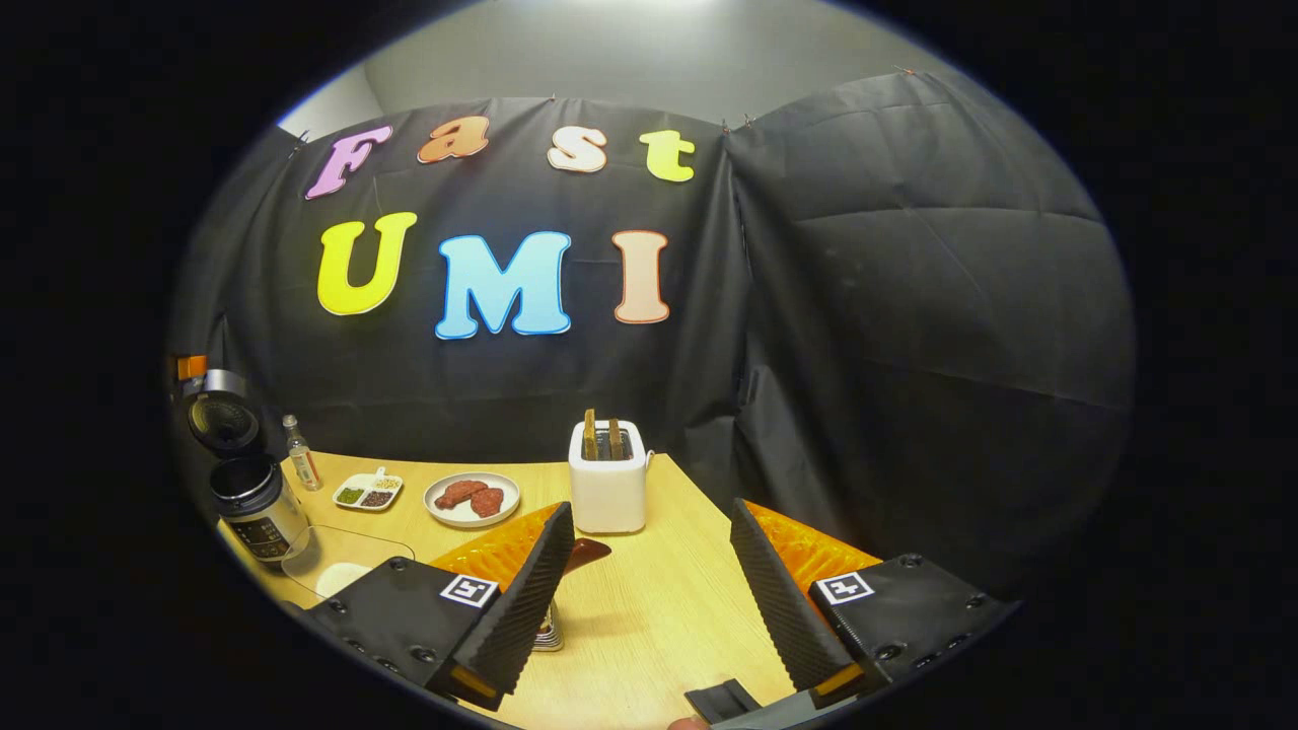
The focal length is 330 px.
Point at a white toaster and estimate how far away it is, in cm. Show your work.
Location: (608, 486)
Endpoints: (570, 470), (646, 476)
Span in the image = √((646 − 570)² + (476 − 470)²) = 76 px
Actual span ≈ 11.6 cm
Depth = focal length × actual span ÷ span in the image = 330 × 11.6 ÷ 76 = 50.4 cm
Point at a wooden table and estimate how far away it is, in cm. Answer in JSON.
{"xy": [660, 607], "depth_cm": 32.0}
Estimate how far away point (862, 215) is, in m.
0.585
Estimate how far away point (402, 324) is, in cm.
65.6
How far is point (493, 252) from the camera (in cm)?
73.8
